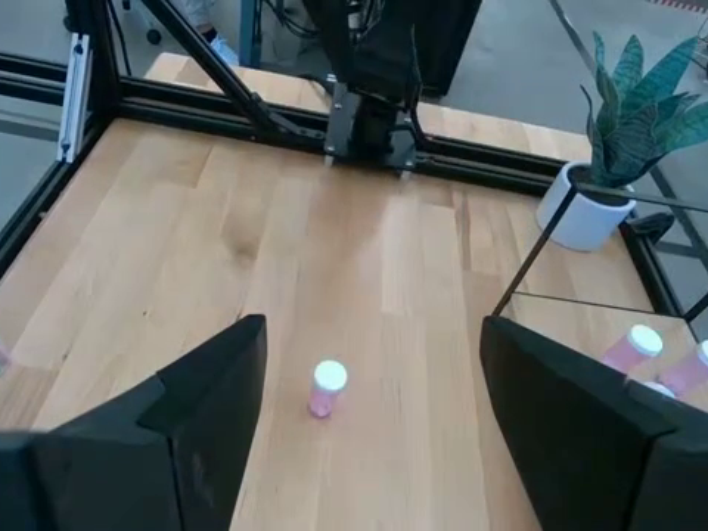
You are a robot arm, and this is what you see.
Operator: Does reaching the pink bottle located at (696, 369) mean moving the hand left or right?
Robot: Looks like right.
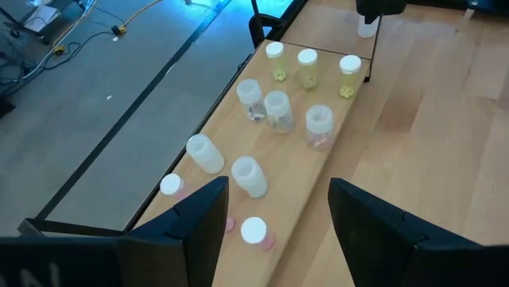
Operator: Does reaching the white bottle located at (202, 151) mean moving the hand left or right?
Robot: Looks like left.
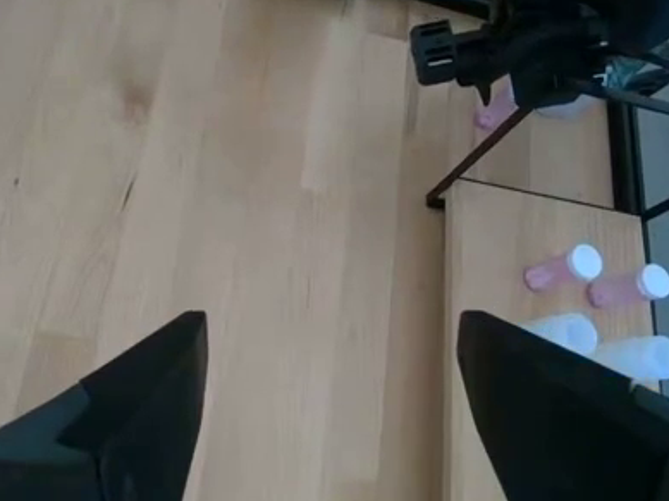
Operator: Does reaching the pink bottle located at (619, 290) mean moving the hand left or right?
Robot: Looks like right.
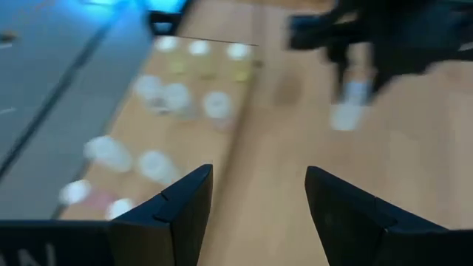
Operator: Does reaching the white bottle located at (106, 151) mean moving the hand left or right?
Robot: Looks like left.
